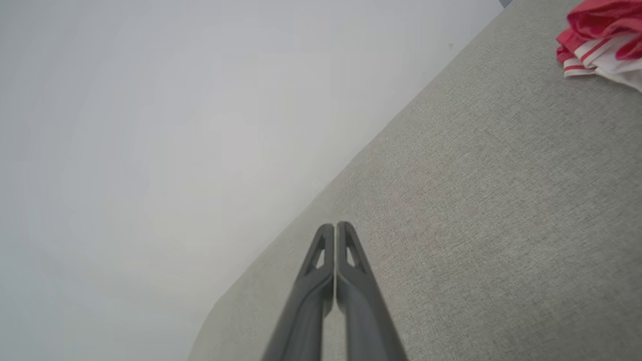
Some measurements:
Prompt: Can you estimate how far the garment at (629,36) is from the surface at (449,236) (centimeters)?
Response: 15.8 centimetres

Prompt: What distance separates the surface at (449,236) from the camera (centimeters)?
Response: 20.7 centimetres

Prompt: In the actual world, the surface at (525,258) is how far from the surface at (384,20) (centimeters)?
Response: 45.4 centimetres

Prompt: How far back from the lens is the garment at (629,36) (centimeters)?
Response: 14.0 centimetres

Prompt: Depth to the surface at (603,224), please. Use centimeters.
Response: 13.6 centimetres

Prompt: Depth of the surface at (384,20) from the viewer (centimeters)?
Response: 47.7 centimetres

